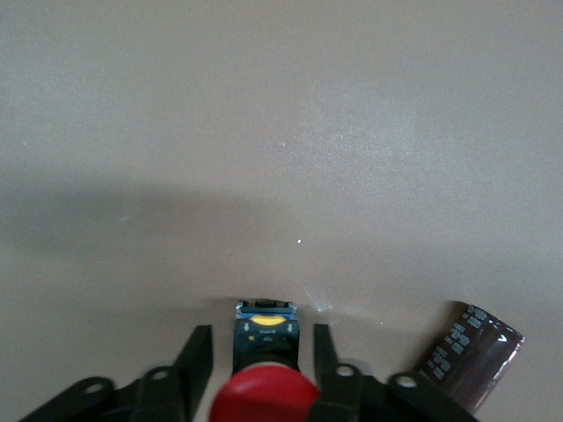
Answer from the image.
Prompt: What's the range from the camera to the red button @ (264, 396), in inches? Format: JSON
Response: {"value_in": 4.5}

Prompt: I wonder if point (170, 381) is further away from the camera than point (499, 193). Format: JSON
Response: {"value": false}

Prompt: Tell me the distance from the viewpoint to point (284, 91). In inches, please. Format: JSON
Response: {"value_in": 6.8}

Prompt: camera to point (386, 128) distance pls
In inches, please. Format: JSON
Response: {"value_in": 7.0}

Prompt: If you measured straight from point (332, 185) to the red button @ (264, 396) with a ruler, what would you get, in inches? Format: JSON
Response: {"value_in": 4.2}

